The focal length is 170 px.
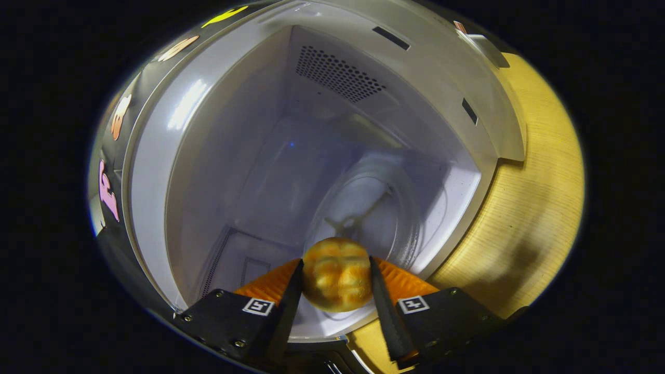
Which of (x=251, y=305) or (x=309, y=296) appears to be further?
(x=309, y=296)

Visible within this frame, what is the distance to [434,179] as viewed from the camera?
0.144m

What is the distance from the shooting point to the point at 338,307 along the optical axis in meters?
0.093

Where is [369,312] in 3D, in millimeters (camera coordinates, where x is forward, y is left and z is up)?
(118, -30, -126)

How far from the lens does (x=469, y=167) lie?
0.347 ft

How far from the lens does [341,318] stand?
13.8 cm

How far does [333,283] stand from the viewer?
9.9cm

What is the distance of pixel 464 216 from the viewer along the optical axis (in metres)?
0.108

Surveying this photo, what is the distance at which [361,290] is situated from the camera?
0.322 feet

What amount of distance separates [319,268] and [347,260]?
0.022 metres

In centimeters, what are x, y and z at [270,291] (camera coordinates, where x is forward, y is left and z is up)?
(7.8, 3.8, -6.5)

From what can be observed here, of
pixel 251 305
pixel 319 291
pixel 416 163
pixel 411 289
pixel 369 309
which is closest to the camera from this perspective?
pixel 251 305

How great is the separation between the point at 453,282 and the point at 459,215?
7.6 centimetres

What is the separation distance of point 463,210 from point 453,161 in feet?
0.159

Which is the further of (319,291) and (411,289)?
(319,291)

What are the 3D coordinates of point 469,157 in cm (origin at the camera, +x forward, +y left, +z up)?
(9.4, -9.7, 3.1)

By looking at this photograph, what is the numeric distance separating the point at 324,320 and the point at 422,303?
0.159m

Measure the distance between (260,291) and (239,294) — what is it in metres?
0.015

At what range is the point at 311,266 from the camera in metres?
0.112

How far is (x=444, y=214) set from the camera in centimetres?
12.1

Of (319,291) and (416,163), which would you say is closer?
(319,291)

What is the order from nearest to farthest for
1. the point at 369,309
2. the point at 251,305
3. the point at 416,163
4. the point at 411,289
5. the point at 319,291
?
the point at 251,305 → the point at 411,289 → the point at 319,291 → the point at 369,309 → the point at 416,163

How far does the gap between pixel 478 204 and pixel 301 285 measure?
0.538 ft
